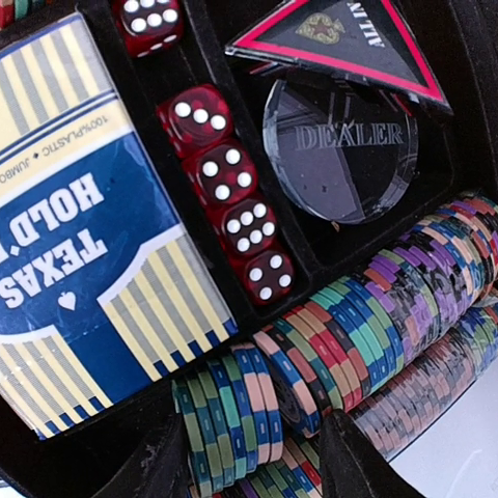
Pointing the fingers straight at the black dealer disc near (341, 149) calls for a shift of 2.9 cm to the right and 6.9 cm up.
The black dealer disc near (341, 149) lies ahead of the gripper tips, along the gripper axis, by 4.9 cm.
